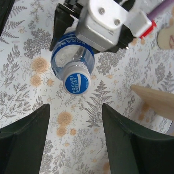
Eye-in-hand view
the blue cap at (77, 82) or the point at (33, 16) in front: The blue cap at (77, 82).
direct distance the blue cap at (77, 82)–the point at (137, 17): 8.6 cm.
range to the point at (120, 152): 8.6 cm.
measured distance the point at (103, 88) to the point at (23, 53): 25.7 cm.
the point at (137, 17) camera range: 14.2 cm.
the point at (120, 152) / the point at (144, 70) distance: 47.7 cm.
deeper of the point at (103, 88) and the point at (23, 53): The point at (103, 88).
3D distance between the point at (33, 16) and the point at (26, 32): 4.4 cm.
